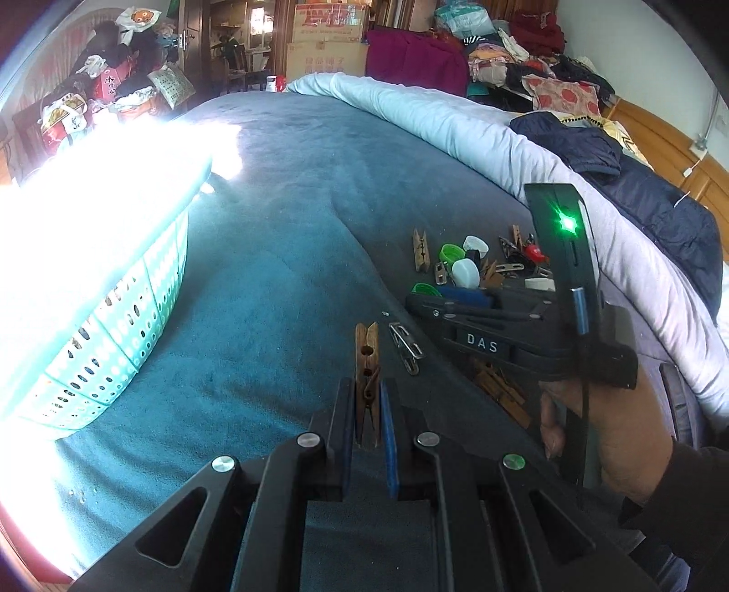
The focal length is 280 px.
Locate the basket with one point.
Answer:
[90,273]

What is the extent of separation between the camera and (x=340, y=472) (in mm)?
71

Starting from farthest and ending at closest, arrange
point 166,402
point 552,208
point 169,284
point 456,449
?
point 169,284
point 166,402
point 552,208
point 456,449

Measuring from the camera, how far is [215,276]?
0.22 metres

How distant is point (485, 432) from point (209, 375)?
0.20 metres

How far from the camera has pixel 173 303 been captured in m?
0.18

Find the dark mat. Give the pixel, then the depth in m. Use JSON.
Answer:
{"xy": [451, 383], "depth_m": 0.192}

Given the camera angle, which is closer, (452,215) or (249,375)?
(249,375)

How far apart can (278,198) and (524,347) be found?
0.31 metres

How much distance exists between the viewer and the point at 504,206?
0.41 metres

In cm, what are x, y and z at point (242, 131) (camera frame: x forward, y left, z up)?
(48.5, 27.4, 40.6)

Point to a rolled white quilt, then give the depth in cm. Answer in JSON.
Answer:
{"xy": [456, 123], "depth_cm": 47.0}

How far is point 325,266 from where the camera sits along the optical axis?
0.798 ft

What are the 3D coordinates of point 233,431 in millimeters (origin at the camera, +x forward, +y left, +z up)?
(142, 78, -71)

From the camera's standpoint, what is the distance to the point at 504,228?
1.195 ft

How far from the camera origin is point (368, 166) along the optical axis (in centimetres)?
40.7

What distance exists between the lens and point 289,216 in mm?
290

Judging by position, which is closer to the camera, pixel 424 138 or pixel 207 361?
pixel 207 361

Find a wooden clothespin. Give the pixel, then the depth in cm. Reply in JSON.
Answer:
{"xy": [367, 360], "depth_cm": 12.5}

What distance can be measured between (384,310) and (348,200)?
0.584ft

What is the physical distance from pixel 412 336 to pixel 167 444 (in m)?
0.19
